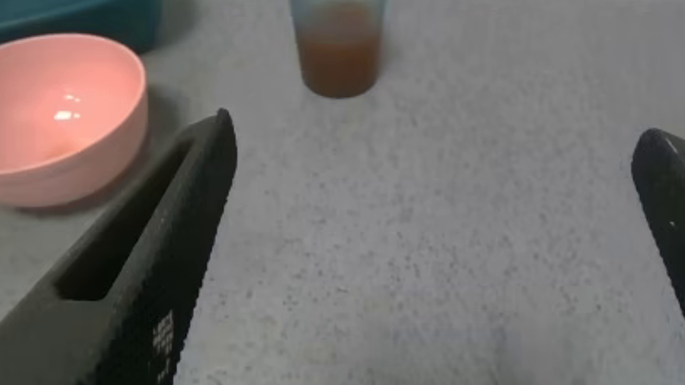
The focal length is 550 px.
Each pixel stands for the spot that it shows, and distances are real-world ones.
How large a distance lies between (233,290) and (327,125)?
0.553 feet

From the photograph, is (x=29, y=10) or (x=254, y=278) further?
(x=29, y=10)

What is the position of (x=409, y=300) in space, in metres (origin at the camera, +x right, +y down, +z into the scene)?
(0.044, 0.069, 0.356)

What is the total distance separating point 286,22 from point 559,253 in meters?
0.366

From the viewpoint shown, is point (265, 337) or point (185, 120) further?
point (185, 120)

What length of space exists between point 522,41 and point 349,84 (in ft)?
0.673

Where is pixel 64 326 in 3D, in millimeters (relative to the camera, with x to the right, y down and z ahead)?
(-36, 17, 75)

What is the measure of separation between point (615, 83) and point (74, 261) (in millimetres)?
527

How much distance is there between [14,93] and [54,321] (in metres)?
0.429

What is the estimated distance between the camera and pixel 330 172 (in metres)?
0.432

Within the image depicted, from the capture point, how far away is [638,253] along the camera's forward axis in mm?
373

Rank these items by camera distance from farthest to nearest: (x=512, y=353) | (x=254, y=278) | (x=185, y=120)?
(x=185, y=120)
(x=254, y=278)
(x=512, y=353)

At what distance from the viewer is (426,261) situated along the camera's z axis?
1.231ft

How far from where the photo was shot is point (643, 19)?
0.576m

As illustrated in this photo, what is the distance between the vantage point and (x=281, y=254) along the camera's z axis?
38.2cm

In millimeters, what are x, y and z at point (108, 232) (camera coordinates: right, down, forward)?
(-37, 6, 90)

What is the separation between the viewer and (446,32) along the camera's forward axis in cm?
56.1

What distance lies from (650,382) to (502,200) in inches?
6.10

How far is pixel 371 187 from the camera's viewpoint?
1.382 ft

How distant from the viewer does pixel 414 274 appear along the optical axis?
14.50 inches

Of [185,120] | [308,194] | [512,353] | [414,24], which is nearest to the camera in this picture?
[512,353]

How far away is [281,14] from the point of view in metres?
0.586

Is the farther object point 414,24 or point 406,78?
point 414,24
